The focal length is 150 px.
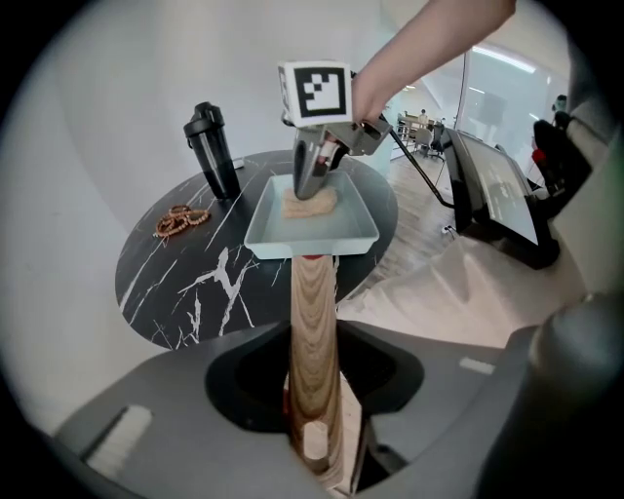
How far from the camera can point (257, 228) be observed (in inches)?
8.01

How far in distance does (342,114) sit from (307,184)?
10.9 centimetres

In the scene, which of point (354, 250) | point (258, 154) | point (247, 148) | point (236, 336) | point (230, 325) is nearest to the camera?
point (236, 336)

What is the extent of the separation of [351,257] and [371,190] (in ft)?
0.66

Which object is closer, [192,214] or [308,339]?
[308,339]

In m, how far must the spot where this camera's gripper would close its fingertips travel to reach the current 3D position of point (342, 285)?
0.06

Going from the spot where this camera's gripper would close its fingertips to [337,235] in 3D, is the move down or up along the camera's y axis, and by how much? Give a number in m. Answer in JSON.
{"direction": "up", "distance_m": 0.074}

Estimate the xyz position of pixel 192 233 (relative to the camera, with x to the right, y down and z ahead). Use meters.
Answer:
(-0.236, -0.031, 0.245)

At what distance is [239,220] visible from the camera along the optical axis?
10.14 inches

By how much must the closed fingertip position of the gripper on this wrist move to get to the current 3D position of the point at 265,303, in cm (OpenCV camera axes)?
(-5.9, 0.7, 4.4)

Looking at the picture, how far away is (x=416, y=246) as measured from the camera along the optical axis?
1116 millimetres

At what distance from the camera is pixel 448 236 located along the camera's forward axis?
3.851ft

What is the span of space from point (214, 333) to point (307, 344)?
0.382 ft

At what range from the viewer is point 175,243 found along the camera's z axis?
23.0 centimetres

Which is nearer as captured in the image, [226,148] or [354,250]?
[354,250]

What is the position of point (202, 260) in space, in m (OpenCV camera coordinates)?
(-0.170, 0.018, 0.198)

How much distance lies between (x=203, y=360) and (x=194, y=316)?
0.492 feet

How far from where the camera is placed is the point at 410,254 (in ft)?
3.48

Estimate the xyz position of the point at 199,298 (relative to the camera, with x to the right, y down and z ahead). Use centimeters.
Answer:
(-14.4, 6.3, 15.7)

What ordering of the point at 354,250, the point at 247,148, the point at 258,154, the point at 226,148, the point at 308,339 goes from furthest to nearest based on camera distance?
the point at 247,148, the point at 258,154, the point at 226,148, the point at 354,250, the point at 308,339

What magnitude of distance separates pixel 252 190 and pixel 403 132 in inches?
182.08

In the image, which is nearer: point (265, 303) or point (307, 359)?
point (307, 359)

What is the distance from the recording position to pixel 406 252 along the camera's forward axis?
3.538 feet

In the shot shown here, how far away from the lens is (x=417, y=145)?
9.770 ft

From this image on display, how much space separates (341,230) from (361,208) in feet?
0.15

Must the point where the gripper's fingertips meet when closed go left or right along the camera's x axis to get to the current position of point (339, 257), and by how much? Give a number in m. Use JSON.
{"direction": "right", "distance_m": 0.028}

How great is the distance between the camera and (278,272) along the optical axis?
0.592 feet
